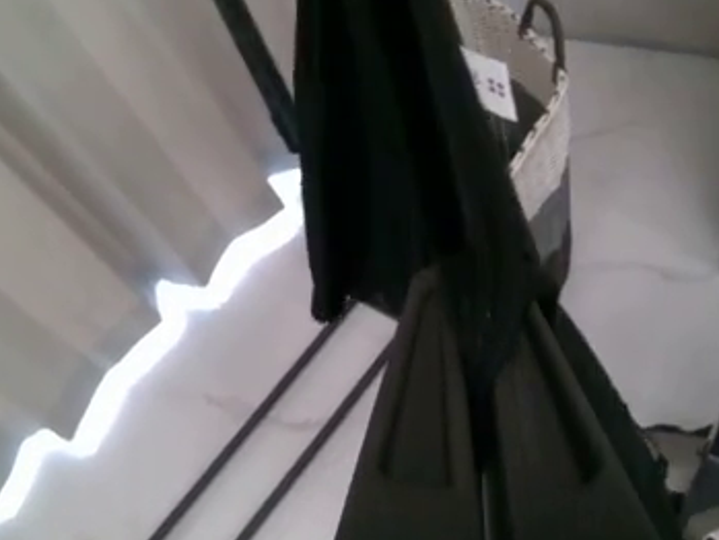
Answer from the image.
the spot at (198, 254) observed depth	4.8 feet
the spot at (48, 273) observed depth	4.1 feet
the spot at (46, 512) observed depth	4.1 feet
